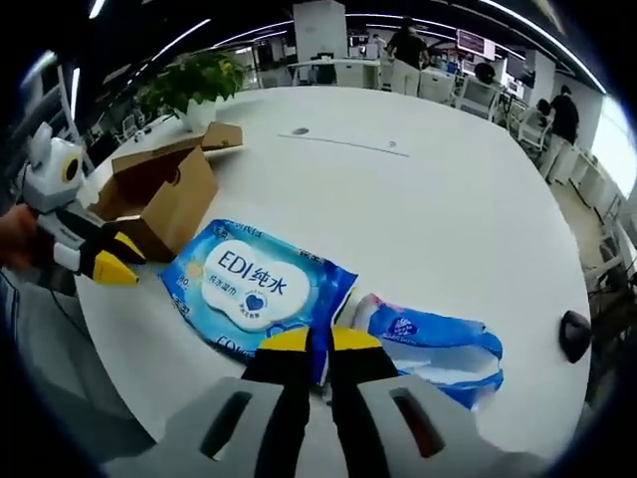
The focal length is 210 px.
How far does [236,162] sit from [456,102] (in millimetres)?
2444

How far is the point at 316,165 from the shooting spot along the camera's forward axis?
1.136 feet

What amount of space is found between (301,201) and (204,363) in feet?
0.777

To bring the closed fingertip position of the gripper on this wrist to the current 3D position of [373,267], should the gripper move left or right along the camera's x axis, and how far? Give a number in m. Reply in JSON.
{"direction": "right", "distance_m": 0.046}

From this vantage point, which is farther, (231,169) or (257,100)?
(257,100)

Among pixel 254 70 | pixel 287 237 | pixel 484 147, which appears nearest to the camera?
pixel 287 237

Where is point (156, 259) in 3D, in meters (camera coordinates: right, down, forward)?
(-0.236, 0.035, 0.235)

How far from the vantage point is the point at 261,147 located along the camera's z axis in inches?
16.31

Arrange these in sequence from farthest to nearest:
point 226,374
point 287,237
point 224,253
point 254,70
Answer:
point 254,70
point 287,237
point 224,253
point 226,374

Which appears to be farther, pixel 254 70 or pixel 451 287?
pixel 254 70

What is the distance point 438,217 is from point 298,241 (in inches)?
7.53

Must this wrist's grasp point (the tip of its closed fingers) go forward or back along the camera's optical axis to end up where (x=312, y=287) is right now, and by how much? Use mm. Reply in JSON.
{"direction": "forward", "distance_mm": 47}

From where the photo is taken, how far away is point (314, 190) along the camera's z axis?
0.995 feet

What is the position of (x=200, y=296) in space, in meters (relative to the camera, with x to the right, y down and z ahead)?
(-0.114, 0.059, 0.172)

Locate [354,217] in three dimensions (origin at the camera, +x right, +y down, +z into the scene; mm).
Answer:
(44, -22, 264)

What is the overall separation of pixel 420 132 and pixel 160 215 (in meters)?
0.547

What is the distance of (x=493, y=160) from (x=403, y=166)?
11.33 inches

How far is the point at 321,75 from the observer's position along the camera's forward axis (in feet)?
11.268

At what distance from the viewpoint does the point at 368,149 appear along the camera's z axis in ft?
1.230

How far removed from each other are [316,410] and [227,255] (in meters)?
0.169

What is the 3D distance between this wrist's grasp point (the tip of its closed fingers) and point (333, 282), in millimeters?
46

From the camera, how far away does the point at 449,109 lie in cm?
61.6

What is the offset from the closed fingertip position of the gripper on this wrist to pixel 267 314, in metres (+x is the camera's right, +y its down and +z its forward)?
(-0.054, 0.009, 0.031)

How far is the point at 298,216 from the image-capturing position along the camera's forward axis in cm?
27.1

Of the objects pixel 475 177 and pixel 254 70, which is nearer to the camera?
pixel 475 177

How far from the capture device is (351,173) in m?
0.325

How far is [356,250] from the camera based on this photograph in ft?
0.762
